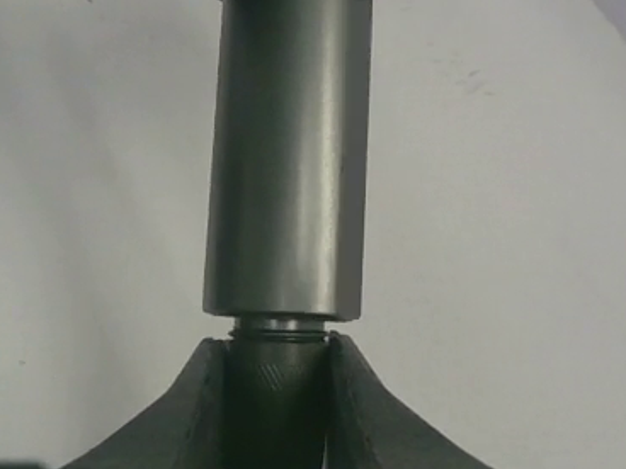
Give the depth of pixel x=455, y=230 relative to the camera. (Unit: centimetres) Just the number.
Answer: 40.7
Tell me the depth offset from pixel x=298, y=339 to pixel x=574, y=289. (Unit: centimetres) Just the number.
Answer: 29.6
Depth check: is pixel x=11, y=245 in front of pixel x=584, y=155 from the camera's point of view? Reply YES or NO.
Answer: YES
Give me the direct distance from pixel x=101, y=388 to pixel x=298, y=339. (Unit: centimetres) Just the number.
Answer: 17.2
From the camera, how far is pixel x=468, y=447 (centimetres)? Just the number.
Answer: 33.4
